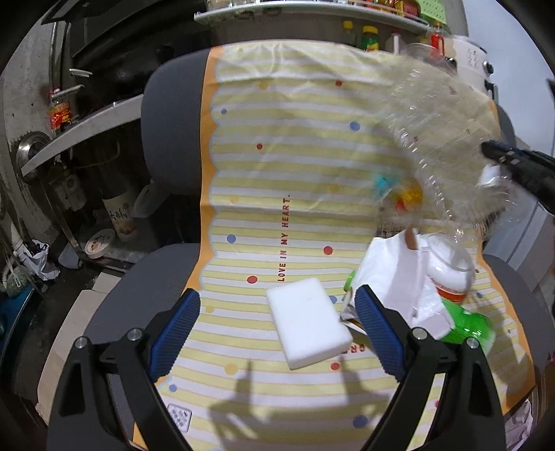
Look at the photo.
Prompt: Of the two, point [233, 94] and point [270, 364], which is closest to the camera?
A. point [233, 94]
B. point [270, 364]
Response: B

Prompt: From the camera's point of view, how much farther is point [112, 260] than point [281, 290]?
A. 12 inches
B. 23 inches
Response: B

Prompt: Which has more distance from the camera: point [284, 375] or point [251, 216]?
A. point [284, 375]
B. point [251, 216]
Response: B

Prompt: Point [125, 357] — depth?
A. 1 inch
B. 2 inches
Response: B

